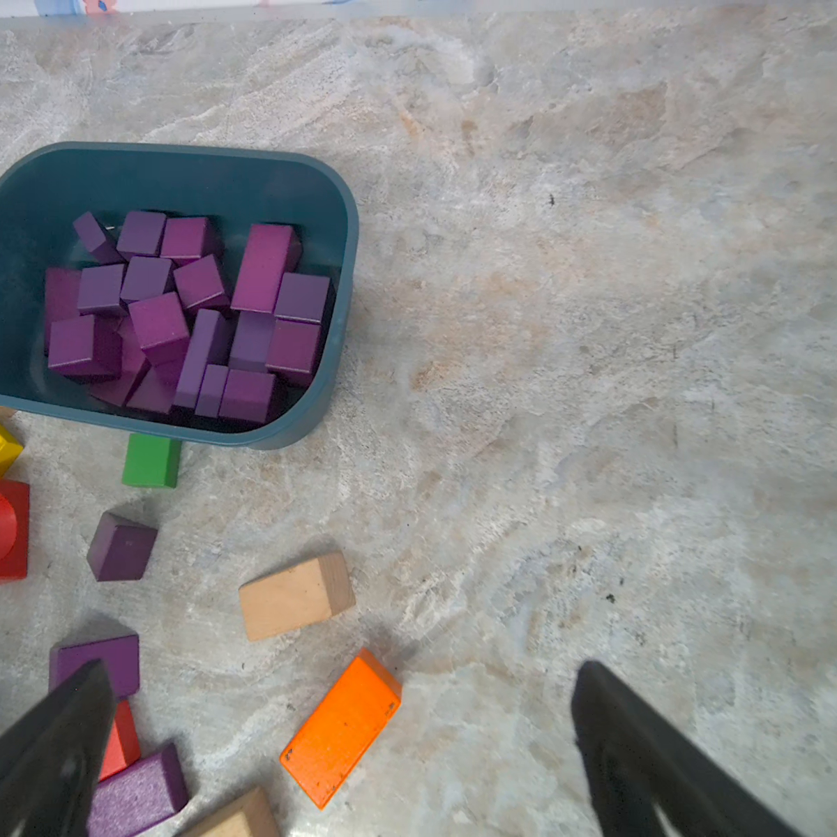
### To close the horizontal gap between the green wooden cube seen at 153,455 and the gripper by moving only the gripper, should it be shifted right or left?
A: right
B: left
B: left

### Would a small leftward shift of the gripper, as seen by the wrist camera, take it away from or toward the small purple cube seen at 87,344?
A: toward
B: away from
A: toward

